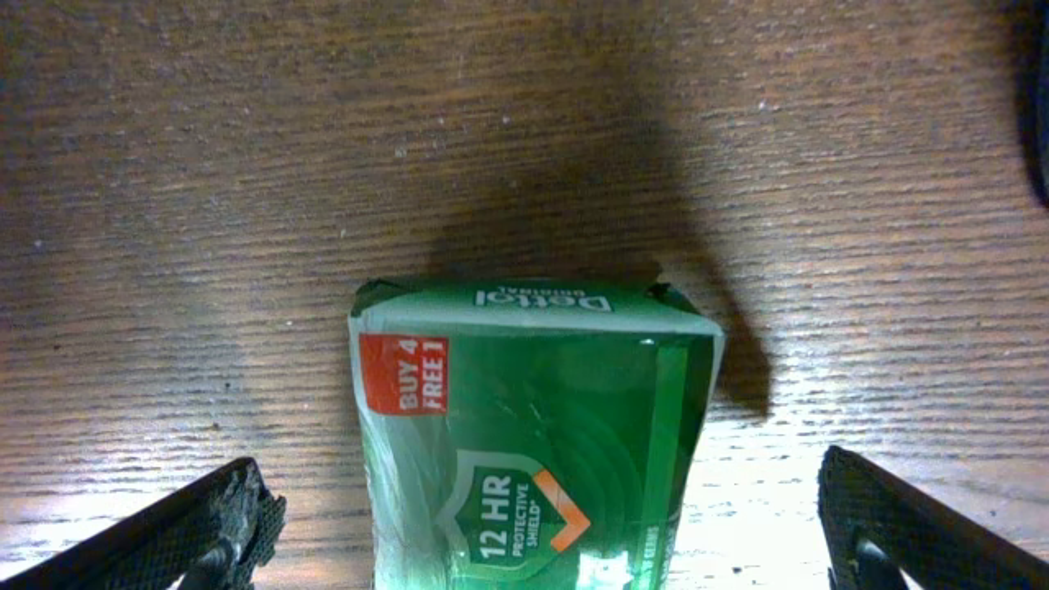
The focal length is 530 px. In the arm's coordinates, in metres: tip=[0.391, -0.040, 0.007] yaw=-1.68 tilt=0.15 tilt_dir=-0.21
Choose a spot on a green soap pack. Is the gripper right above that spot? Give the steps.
Green soap pack: pixel (533, 382)
Going straight down, the gripper lands at: (518, 488)
Gap right in the image ≈ 0.001 m
Gap up in the image ≈ 0.027 m
Image right, in the arm's axes = (cos(yaw), sin(yaw)) = (cos(-1.68), sin(-1.68)) = (-0.109, -0.994)
Image up, in the arm's axes = (-sin(yaw), cos(yaw)) = (0.994, -0.109)
Move = gap right · image right + gap up · image up = 0.001 · (-0.109, -0.994) + 0.027 · (0.994, -0.109) = (0.027, -0.004) m
Target = tip + move = (0.391, -0.040) + (0.027, -0.004) = (0.418, -0.044) m
Length of the move = √(0.027² + (-0.004)²) = 0.027 m
Lined up (within 0.02 m)? 0.027 ≥ 0.02, so no
